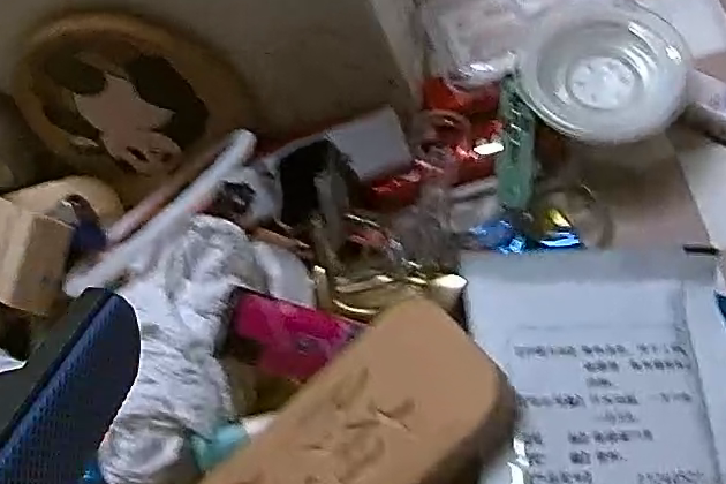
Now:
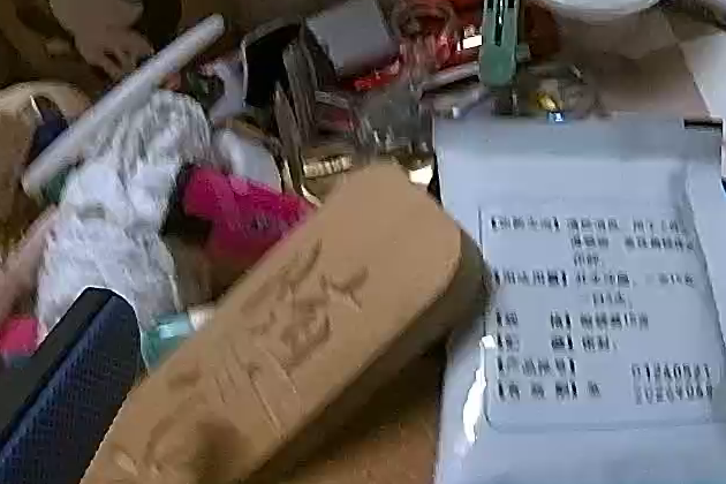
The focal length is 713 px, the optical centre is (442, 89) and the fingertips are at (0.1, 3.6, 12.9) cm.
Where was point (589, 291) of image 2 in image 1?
[601, 411]
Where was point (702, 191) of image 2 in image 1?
[699, 313]
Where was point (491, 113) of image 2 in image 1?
[508, 233]
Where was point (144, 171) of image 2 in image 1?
[192, 291]
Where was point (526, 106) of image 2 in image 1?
[538, 223]
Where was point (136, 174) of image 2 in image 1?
[184, 294]
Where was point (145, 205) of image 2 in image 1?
[196, 324]
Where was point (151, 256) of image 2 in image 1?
[205, 372]
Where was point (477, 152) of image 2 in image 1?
[502, 285]
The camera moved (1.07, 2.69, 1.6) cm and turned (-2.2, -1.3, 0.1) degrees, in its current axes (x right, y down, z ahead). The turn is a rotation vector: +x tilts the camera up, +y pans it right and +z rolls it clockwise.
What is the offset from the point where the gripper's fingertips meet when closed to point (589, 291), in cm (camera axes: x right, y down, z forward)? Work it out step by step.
In image 1: (601, 411)
Lens distortion: too large to triangulate
Depth by eye ~ 12.6 cm
Right of the camera ~ 2.7 cm
Down from the camera ~ 3.7 cm
Offset = (right, down, depth) - fingertips = (2.7, 3.7, 12.6) - (0.1, 3.6, 12.9) = (2.6, 0.1, -0.3) cm
Would closing now pinch that exact spot? maybe
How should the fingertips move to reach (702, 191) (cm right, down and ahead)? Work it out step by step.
In image 1: (699, 313)
Lens distortion: too large to triangulate
Depth by eye ~ 14.8 cm
Right of the camera ~ 5.7 cm
Down from the camera ~ 2.2 cm
Offset = (right, down, depth) - fingertips = (5.7, 2.2, 14.8) - (0.1, 3.6, 12.9) = (5.6, -1.4, 1.9) cm
Would closing now pinch that exact spot? no
